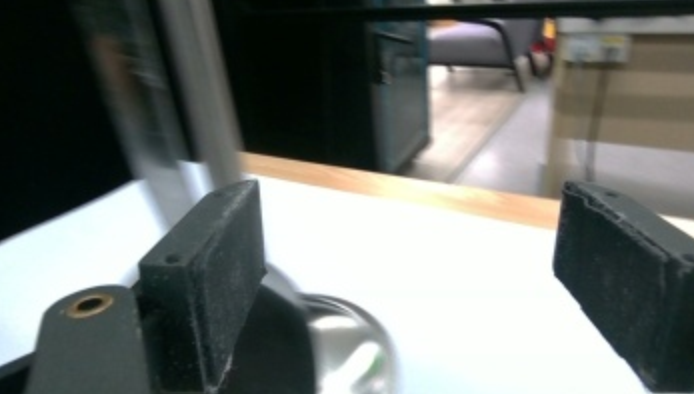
The spot at 385,289 further away than the spot at 569,249? True or false?
true

Where along the depth axis is the spot at 485,171, counting from the camera? Roughly is fine.
2160 millimeters

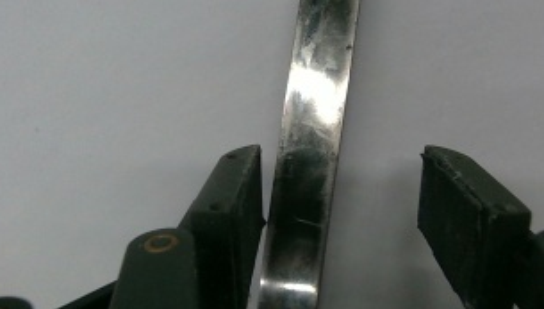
The spot at 161,258 further away than the spot at 66,34? True or false?
false

Where along the depth axis is the spot at 63,15, counting from the camera? Roughly is fine.
138 millimeters

